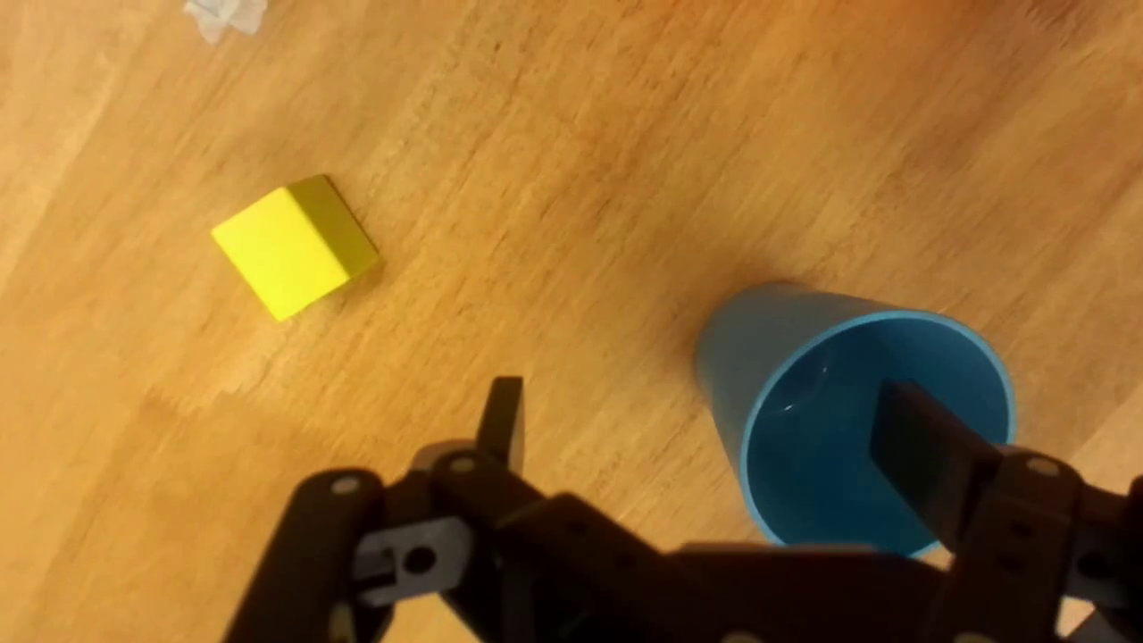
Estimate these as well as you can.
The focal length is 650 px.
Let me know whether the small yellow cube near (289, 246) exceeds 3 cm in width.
Yes.
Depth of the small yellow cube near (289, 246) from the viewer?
I'd estimate 203 mm.
